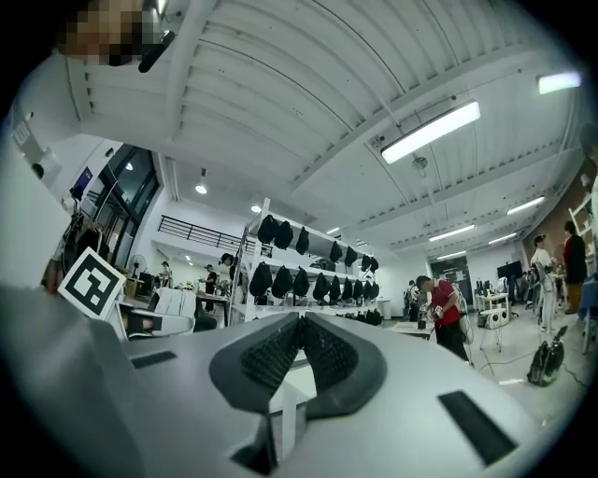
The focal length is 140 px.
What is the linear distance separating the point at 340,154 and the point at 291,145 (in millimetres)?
636

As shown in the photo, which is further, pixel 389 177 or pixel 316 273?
pixel 389 177

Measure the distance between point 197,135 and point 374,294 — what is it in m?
3.351

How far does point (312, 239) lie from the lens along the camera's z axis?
5.567 ft

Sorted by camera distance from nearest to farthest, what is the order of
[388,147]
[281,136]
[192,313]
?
[192,313], [388,147], [281,136]

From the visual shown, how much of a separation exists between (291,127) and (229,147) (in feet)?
2.957

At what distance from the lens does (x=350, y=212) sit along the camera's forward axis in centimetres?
295.2

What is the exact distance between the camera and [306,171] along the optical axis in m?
2.009

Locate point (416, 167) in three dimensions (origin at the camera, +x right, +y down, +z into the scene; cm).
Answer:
(135.5, -88.4, 128.7)

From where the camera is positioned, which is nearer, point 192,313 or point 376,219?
point 192,313

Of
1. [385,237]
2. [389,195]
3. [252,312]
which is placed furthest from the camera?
[385,237]

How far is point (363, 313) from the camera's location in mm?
1674

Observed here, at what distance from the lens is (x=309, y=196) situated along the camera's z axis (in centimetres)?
258.5

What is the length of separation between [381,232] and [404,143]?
3035 mm

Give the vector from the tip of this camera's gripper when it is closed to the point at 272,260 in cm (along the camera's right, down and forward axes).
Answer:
(-23.5, 10.3, 101.6)

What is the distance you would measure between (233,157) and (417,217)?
3964 mm

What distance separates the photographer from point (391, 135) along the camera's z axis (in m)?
1.309

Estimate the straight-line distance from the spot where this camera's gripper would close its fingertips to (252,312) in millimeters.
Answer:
987

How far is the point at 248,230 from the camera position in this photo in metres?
1.630

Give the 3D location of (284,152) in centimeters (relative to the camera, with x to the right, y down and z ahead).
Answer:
(-23.9, -121.1, 171.5)

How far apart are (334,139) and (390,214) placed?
2.042 metres

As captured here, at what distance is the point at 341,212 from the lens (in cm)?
302.3

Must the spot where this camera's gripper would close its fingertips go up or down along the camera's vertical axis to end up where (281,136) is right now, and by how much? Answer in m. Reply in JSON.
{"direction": "up", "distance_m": 1.349}

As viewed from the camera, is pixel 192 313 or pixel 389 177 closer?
pixel 192 313

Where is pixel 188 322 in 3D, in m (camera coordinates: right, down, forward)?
(-0.189, 0.134, 0.177)

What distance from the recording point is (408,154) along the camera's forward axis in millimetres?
1483

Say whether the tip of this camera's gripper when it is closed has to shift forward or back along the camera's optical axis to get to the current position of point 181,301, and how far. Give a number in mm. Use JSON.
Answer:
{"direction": "forward", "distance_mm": 495}
